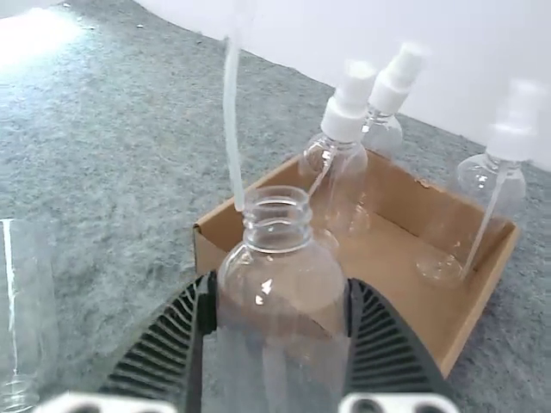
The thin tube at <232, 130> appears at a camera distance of 0.403 meters.
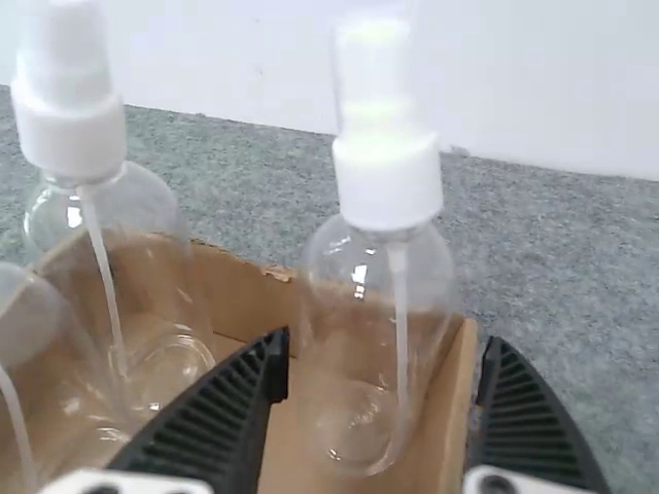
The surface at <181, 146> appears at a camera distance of 0.326 meters.
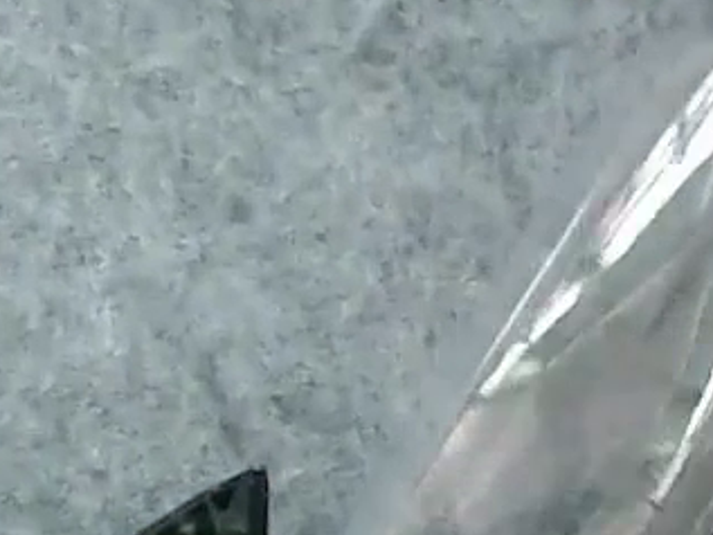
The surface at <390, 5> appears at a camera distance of 0.173 meters.
